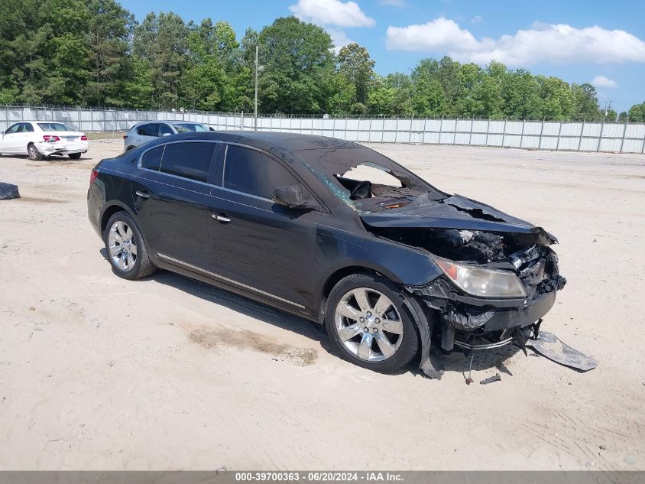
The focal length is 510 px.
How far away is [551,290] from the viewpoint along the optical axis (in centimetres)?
400

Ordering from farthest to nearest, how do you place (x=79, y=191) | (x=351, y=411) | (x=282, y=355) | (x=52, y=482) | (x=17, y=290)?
(x=79, y=191)
(x=17, y=290)
(x=282, y=355)
(x=351, y=411)
(x=52, y=482)

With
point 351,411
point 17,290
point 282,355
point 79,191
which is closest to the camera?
point 351,411

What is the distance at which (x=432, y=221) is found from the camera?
12.5ft

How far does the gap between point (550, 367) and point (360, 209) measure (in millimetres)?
1990

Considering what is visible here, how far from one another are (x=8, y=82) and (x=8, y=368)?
182ft

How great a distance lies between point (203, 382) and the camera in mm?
3710

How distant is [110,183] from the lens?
226 inches

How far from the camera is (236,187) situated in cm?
461

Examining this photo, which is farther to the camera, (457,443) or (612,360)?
(612,360)

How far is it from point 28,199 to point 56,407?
8.97 meters

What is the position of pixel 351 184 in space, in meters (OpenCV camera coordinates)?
(0.29, -0.57, 5.11)

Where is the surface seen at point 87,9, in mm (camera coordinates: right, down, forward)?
(-25387, -25099, 55425)

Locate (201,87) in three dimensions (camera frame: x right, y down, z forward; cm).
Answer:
(-1681, -2143, 7120)

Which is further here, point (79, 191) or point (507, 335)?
point (79, 191)

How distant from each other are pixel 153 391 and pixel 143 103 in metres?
66.6

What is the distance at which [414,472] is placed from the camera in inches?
113

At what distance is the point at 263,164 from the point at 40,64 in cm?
5482

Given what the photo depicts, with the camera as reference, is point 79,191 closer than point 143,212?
No

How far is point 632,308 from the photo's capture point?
5.38 metres

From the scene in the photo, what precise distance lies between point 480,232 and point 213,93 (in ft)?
236

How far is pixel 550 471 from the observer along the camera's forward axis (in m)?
2.91

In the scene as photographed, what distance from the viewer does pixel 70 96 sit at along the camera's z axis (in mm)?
55082
